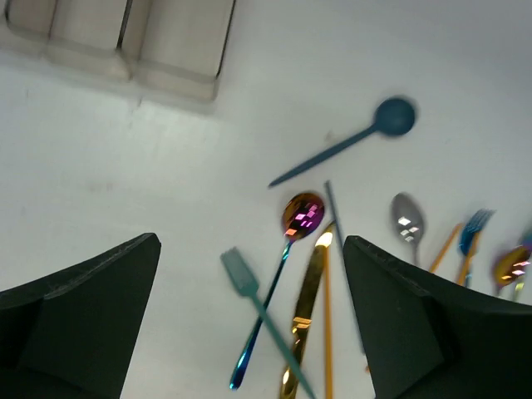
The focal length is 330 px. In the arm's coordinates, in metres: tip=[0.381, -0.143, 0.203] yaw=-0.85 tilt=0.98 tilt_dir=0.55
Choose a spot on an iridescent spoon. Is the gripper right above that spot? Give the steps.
Iridescent spoon: pixel (303, 212)
Going straight down, the gripper lands at: (215, 235)
Error right in the picture: about 0.080 m
Error up in the picture: about 0.021 m
Picture right, in the arm's axes = (cos(yaw), sin(yaw)) = (cos(-0.85), sin(-0.85)) = (0.660, -0.751)
Picture up, in the arm's axes = (-sin(yaw), cos(yaw)) = (0.751, 0.660)
Move = error right * picture right + error up * picture up = 0.080 * (0.660, -0.751) + 0.021 * (0.751, 0.660) = (0.069, -0.046) m
Goal = tip + move = (0.381, -0.143) + (0.069, -0.046) = (0.450, -0.189) m
Distance to move = sqrt(0.069^2 + (-0.046)^2) = 0.083 m
Lined up (within 0.02 m)? 0.083 >= 0.02, so no
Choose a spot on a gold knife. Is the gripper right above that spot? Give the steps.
Gold knife: pixel (302, 322)
Going straight down, the gripper lands at: (215, 235)
Error right in the picture: about 0.089 m
Error up in the picture: about -0.089 m
Picture right, in the arm's axes = (cos(yaw), sin(yaw)) = (cos(-0.85), sin(-0.85)) = (0.660, -0.751)
Picture up, in the arm's axes = (-sin(yaw), cos(yaw)) = (0.751, 0.660)
Move = error right * picture right + error up * picture up = 0.089 * (0.660, -0.751) + (-0.089) * (0.751, 0.660) = (-0.008, -0.126) m
Goal = tip + move = (0.381, -0.143) + (-0.008, -0.126) = (0.373, -0.269) m
Distance to move = sqrt((-0.008)^2 + (-0.126)^2) = 0.126 m
Lined up (within 0.02 m)? 0.126 >= 0.02, so no
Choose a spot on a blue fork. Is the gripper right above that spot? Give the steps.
Blue fork: pixel (477, 222)
Going straight down, the gripper lands at: (215, 235)
Error right in the picture: about 0.297 m
Error up in the picture: about 0.014 m
Picture right, in the arm's axes = (cos(yaw), sin(yaw)) = (cos(-0.85), sin(-0.85)) = (0.660, -0.751)
Picture up, in the arm's axes = (-sin(yaw), cos(yaw)) = (0.751, 0.660)
Move = error right * picture right + error up * picture up = 0.297 * (0.660, -0.751) + 0.014 * (0.751, 0.660) = (0.207, -0.214) m
Goal = tip + move = (0.381, -0.143) + (0.207, -0.214) = (0.588, -0.357) m
Distance to move = sqrt(0.207^2 + (-0.214)^2) = 0.298 m
Lined up (within 0.02 m)? 0.298 >= 0.02, so no
